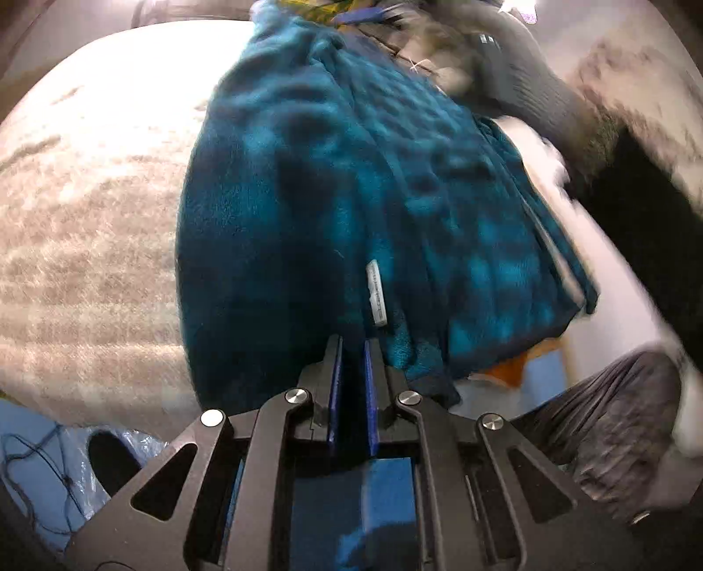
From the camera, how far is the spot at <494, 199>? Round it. approximately 11 inches
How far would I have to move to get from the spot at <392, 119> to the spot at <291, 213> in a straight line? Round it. approximately 8 inches
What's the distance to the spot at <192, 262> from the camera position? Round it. approximately 4 inches
